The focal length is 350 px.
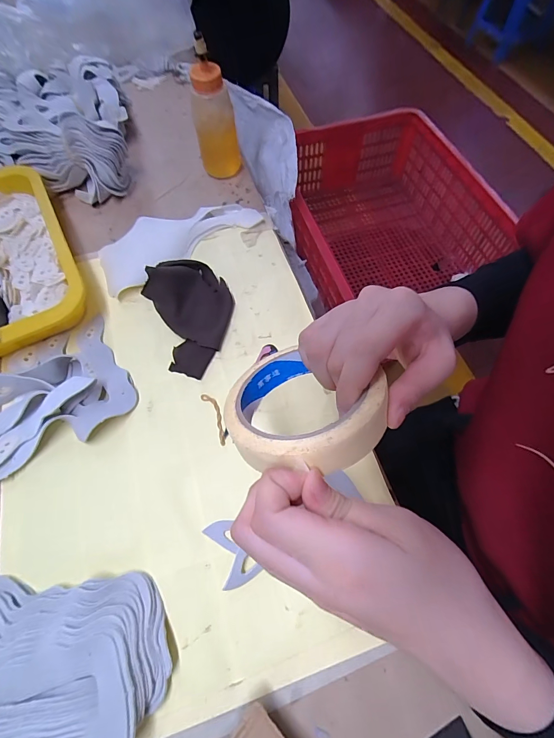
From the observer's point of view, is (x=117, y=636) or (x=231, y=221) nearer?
(x=117, y=636)

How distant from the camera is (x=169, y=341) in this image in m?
0.36

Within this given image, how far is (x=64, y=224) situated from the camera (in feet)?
1.42

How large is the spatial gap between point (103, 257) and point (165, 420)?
0.730ft

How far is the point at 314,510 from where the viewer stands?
0.16 meters

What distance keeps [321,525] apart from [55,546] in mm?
250

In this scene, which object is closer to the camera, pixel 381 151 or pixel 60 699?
pixel 60 699

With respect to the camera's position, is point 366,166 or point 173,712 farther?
point 366,166

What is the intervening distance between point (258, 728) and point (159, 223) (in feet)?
1.57

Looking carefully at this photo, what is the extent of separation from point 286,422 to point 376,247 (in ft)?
2.54

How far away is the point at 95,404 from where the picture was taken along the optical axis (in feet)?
1.05

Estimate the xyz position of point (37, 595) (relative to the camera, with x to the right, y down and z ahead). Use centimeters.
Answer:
(-17.8, 16.9, 25.8)

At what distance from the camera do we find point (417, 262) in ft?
2.99

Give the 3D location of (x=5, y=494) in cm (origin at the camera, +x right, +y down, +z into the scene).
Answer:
(-23.1, 10.7, 29.8)

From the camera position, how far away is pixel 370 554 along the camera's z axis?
14.3 cm

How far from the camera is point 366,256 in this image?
0.93 meters

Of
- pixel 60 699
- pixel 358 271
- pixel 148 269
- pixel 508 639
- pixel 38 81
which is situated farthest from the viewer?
pixel 358 271

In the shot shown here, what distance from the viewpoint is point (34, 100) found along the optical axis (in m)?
0.49

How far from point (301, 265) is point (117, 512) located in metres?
0.42

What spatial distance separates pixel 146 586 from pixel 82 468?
0.12 meters

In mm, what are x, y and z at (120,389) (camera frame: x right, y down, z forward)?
(-148, 20, 332)

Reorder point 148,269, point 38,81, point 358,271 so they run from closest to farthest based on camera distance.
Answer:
point 148,269 → point 38,81 → point 358,271

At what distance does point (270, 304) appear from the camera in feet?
1.26
